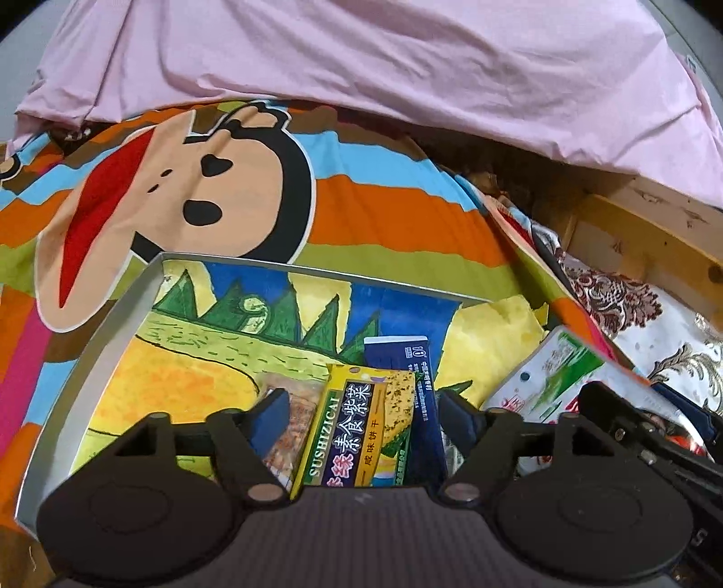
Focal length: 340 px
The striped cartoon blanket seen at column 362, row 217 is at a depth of 339 millimeters.
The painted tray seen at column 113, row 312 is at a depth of 197 millimeters.
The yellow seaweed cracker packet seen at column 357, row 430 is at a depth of 163 millimeters.
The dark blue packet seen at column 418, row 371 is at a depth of 205 millimeters.
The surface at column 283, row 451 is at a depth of 157 millimeters.
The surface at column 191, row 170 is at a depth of 305 millimeters.
